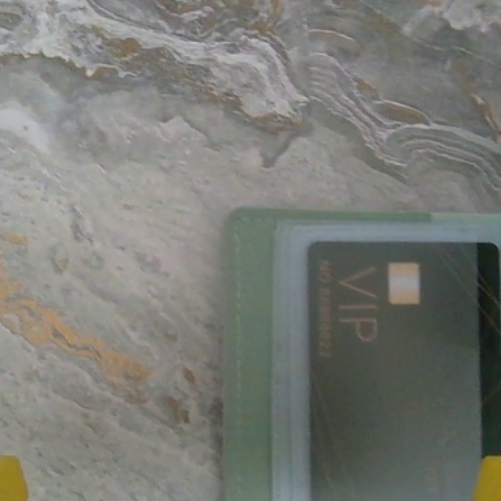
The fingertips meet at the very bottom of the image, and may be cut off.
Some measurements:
Question: Would the tool's pointing direction hit within 5 centimetres of the sage-green card holder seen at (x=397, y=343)?
Answer: yes

Question: How much farther forward along the gripper's pointing direction is the sage-green card holder than the fingertips? No need to be exact.
Answer: 5 centimetres

